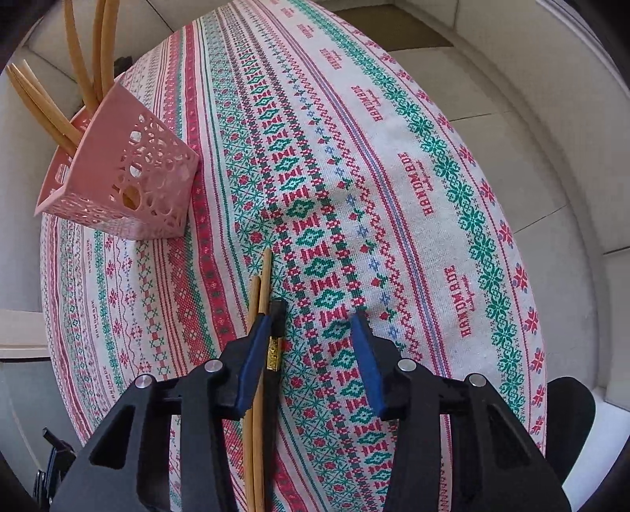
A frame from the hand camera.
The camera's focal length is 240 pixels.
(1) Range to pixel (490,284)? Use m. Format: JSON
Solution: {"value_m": 0.101}
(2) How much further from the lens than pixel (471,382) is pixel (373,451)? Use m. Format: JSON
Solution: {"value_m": 0.041}
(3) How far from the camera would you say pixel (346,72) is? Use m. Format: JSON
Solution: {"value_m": 0.140}
